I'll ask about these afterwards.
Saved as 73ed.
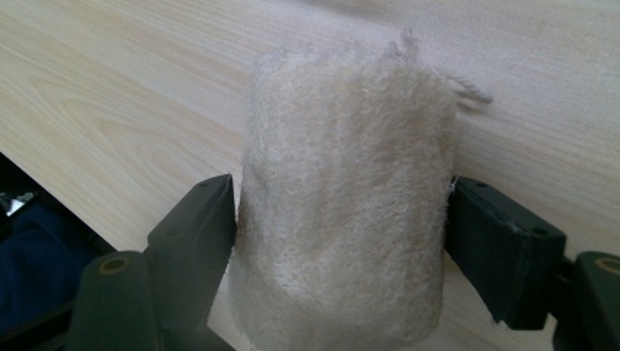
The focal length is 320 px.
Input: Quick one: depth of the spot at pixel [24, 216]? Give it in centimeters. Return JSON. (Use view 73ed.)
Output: {"estimate_cm": 36}
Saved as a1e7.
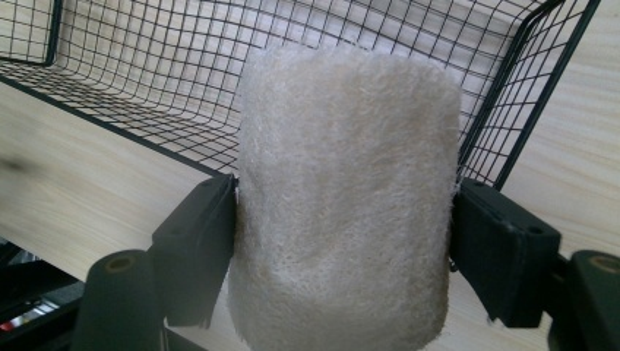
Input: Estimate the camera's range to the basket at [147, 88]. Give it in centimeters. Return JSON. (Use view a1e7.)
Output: {"estimate_cm": 27}
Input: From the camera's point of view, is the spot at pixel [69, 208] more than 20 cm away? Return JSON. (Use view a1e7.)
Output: {"estimate": true}
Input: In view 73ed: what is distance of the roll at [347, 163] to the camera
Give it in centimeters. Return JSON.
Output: {"estimate_cm": 7}
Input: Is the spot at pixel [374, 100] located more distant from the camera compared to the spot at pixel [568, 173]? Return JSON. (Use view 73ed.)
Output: {"estimate": false}
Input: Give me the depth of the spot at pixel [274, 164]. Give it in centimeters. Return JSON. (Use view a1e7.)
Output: {"estimate_cm": 7}
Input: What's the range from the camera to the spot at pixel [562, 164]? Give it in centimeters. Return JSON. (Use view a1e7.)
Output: {"estimate_cm": 20}
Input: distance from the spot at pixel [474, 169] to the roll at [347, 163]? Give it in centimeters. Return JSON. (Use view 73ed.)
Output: {"estimate_cm": 7}
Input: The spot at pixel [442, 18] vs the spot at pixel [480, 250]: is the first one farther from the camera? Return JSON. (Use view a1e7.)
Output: {"estimate": true}
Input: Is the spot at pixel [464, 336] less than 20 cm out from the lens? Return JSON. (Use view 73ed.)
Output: {"estimate": true}
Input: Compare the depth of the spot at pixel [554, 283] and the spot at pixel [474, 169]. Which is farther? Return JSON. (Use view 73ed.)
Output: {"estimate": "spot at pixel [474, 169]"}
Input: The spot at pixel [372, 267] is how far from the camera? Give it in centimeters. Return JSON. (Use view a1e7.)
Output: {"estimate_cm": 7}
